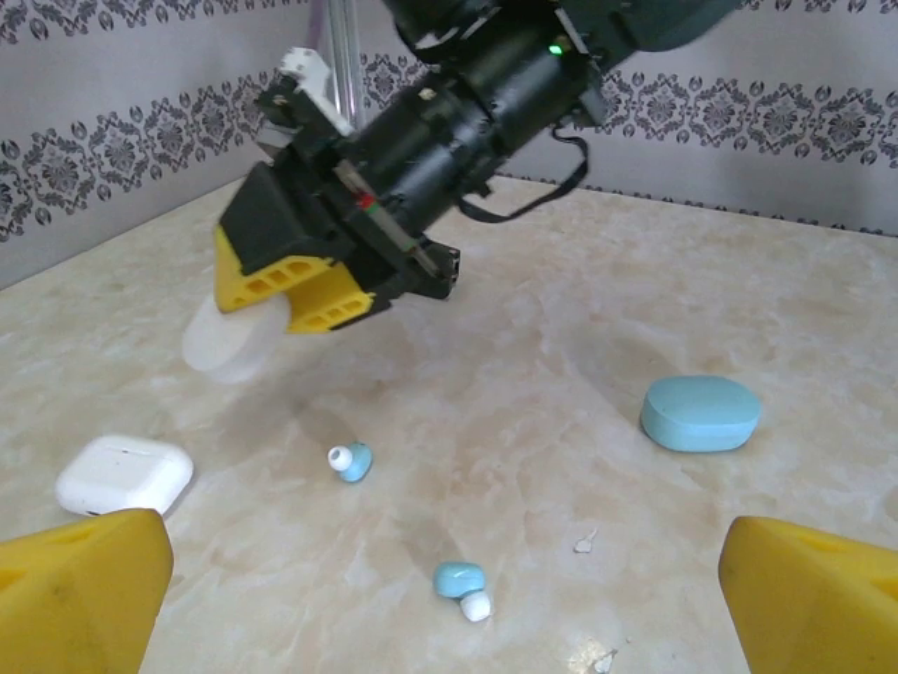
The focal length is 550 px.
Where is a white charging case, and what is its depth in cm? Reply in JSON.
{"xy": [119, 473], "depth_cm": 26.4}
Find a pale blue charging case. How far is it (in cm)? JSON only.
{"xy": [703, 413], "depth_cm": 28.7}
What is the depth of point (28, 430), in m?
0.317
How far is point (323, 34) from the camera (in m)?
0.713
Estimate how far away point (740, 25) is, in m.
0.541
